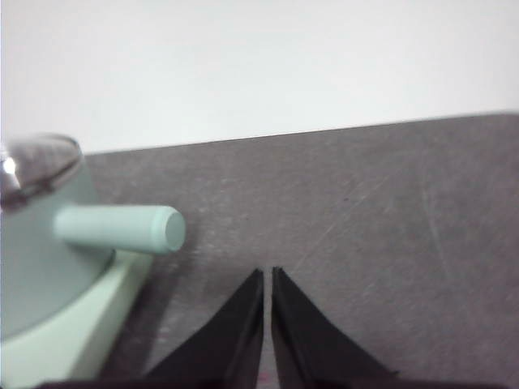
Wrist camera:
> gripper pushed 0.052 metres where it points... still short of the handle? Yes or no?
yes
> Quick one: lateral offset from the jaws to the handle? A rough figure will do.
left by 0.07 metres
